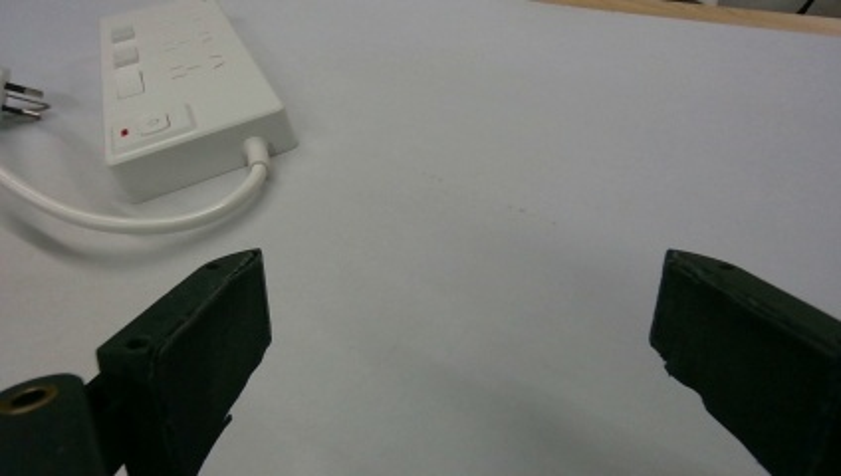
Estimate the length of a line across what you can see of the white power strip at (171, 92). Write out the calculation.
Physical size: about 8.4 cm
Edge pixels: (103, 117), (256, 63)
Size in the image = sqrt((256 - 103)^2 + (117 - 63)^2) = 162 px
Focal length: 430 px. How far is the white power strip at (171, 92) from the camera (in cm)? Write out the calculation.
Depth = focal length * physical size / size in the image = 430 * 8.4 / 162 = 22.3 cm
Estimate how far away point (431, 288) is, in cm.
16.4
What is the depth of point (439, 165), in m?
0.21
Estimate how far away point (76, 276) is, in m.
0.18
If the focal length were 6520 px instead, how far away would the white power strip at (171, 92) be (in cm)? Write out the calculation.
Depth = focal length * physical size / size in the image = 6520 * 8.4 / 162 = 338.1 cm
